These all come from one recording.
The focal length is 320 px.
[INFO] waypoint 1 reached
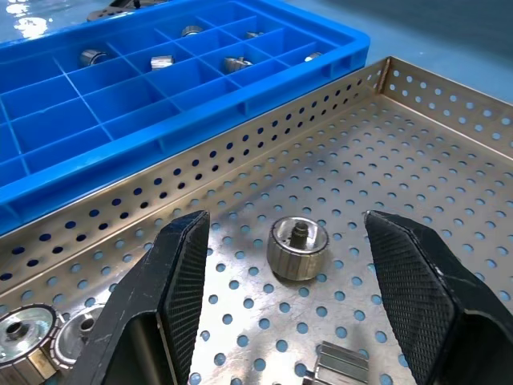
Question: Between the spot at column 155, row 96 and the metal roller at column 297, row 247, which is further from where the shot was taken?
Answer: the spot at column 155, row 96

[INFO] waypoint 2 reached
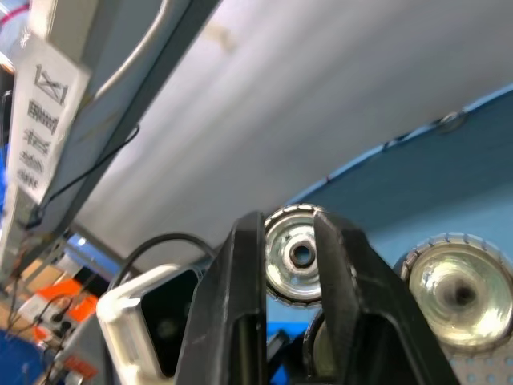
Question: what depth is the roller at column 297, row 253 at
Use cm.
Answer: approx. 10.9 cm

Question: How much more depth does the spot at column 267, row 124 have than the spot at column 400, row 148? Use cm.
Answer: approx. 10.9 cm

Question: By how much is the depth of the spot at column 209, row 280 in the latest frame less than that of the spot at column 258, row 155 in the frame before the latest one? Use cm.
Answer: 19.0 cm

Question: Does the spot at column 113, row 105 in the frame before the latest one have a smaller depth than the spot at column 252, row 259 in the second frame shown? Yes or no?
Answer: no

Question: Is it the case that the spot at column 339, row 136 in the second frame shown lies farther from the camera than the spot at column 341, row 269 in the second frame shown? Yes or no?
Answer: yes

